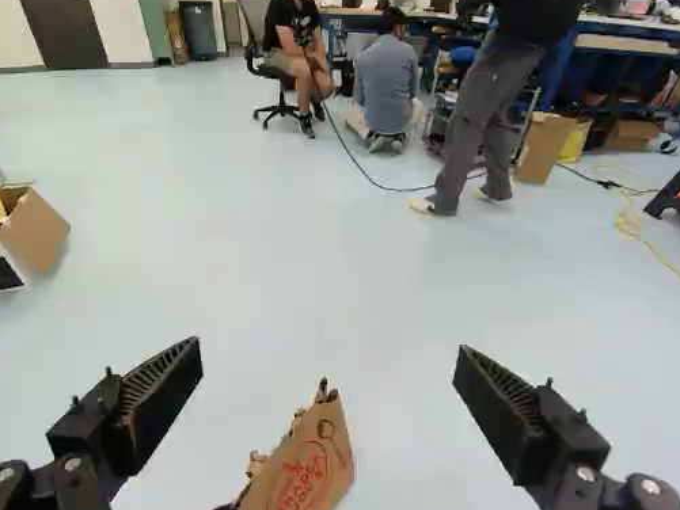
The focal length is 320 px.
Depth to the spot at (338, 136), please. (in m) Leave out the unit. 2.946
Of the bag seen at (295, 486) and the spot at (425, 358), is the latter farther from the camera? yes
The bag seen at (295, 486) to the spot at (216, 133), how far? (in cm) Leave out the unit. 296.3
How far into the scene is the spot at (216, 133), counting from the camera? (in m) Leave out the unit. 2.947
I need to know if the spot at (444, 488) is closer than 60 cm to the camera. no
